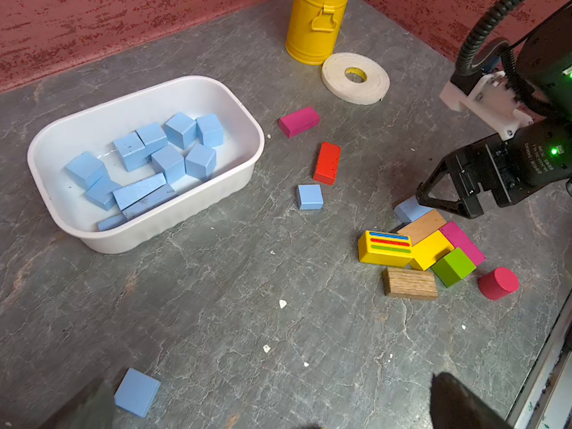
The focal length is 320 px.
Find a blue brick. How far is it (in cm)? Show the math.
Position in the image: (137, 391)
Edges: (120, 385), (153, 400)
Apparent size = √((153 - 120)² + (400 - 385)²) = 36 px
Actual size ≈ 3.2 cm
Distance = focal length · actual size / apparent size = 320 · 3.2 / 36 = 28.4 cm
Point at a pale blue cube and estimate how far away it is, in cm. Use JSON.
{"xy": [165, 158], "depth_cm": 40.4}
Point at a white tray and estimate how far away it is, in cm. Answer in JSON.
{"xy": [197, 97], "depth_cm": 45.4}
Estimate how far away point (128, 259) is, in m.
0.366
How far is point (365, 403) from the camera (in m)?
0.323
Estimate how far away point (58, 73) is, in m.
0.497
